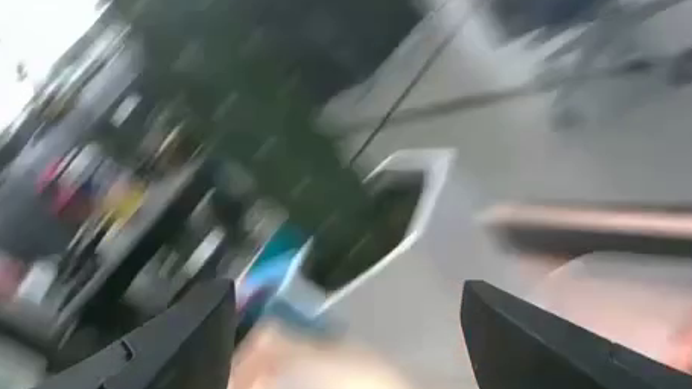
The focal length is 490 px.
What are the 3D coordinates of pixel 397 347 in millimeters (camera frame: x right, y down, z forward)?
(32, 98, 315)

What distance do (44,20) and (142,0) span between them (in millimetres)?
2932

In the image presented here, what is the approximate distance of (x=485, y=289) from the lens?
3.99 inches

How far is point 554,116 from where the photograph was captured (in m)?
2.020

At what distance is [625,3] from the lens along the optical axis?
6.855 feet

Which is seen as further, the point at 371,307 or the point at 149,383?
the point at 371,307

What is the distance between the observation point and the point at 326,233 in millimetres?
304

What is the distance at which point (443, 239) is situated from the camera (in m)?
0.303

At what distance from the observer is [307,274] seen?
368mm

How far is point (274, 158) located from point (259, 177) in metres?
0.014

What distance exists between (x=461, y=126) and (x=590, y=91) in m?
0.628

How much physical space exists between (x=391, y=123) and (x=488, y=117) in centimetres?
82.0

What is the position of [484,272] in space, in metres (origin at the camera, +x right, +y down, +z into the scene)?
(0.088, 0.050, 0.322)

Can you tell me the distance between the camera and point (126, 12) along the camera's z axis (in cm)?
24.5

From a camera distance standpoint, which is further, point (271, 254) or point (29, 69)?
point (29, 69)

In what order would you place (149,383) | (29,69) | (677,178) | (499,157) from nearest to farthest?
(149,383)
(677,178)
(499,157)
(29,69)

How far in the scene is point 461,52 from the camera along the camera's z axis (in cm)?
277.6

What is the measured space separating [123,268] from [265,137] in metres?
0.907

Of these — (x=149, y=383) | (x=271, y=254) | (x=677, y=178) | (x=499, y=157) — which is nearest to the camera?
(x=149, y=383)

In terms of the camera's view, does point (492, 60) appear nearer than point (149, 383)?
No

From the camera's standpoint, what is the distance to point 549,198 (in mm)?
1707

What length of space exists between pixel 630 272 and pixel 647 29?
203.2 cm

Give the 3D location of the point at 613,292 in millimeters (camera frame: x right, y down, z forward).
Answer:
(177, 66, 340)
